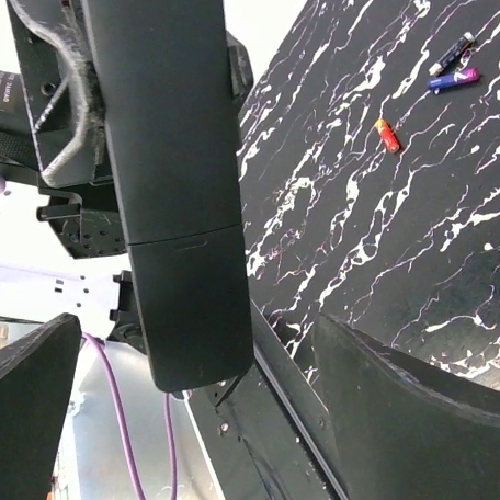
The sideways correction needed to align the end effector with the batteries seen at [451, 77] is 23.0 centimeters right.
